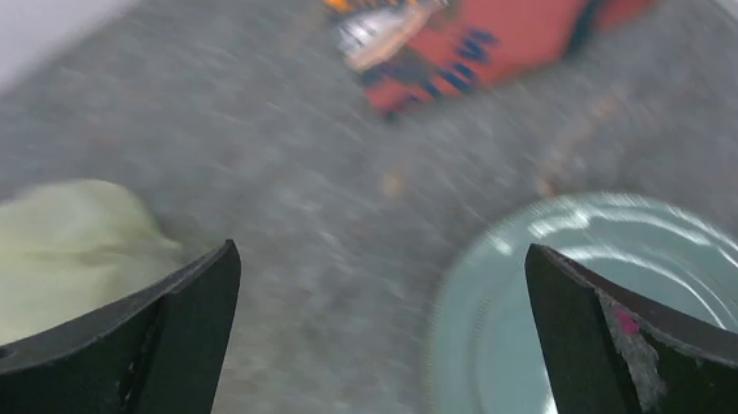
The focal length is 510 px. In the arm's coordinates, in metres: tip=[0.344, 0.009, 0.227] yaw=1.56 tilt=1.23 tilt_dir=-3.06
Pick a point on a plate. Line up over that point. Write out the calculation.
Plate: pixel (678, 283)
Going straight down, the gripper lands at: (465, 321)
Error right in the picture ≈ 0.130 m
Error up in the picture ≈ 0.019 m
Picture right, in the arm's axes = (cos(yaw), sin(yaw)) = (cos(1.56), sin(1.56)) = (0.011, 1.000)
Picture up, in the arm's axes = (-sin(yaw), cos(yaw)) = (-1.000, 0.011)
Move = error right × picture right + error up × picture up = 0.130 × (0.011, 1.000) + 0.019 × (-1.000, 0.011) = (-0.018, 0.130) m
Target = tip + move = (0.344, 0.009) + (-0.018, 0.130) = (0.326, 0.139) m
Distance to move = √((-0.018)² + 0.130²) = 0.131 m
Lined up to begin with (within 0.02 m)? 0.131 ≥ 0.02, so no
